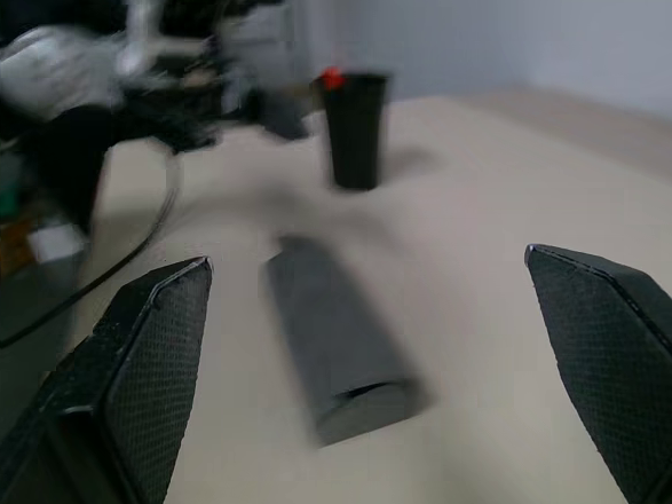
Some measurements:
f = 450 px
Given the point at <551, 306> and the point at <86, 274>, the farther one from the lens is the point at <86, 274>.
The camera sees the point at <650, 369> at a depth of 6.5 cm.
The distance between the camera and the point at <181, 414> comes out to 7.7 cm.
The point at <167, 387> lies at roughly 7.2 cm from the camera.
